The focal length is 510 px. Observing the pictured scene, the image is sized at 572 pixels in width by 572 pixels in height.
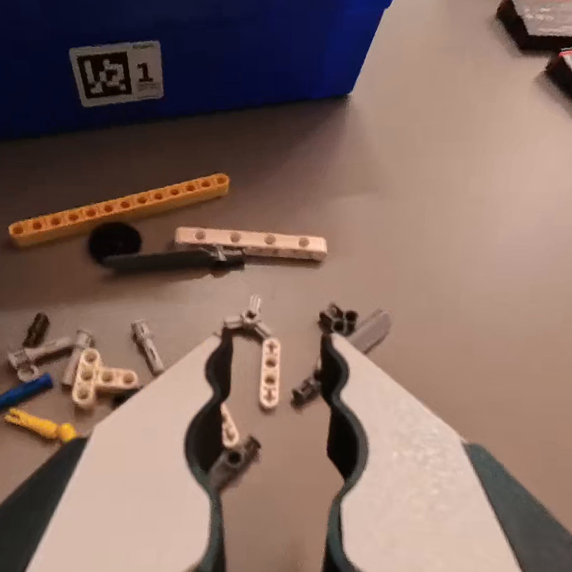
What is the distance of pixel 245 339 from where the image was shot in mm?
226

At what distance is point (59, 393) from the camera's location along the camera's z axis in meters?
0.200

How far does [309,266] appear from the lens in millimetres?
253

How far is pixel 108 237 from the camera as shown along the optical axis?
24.3 centimetres

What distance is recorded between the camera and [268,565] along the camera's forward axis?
0.172m

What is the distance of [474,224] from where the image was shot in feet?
0.931

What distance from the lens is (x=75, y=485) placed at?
0.255ft
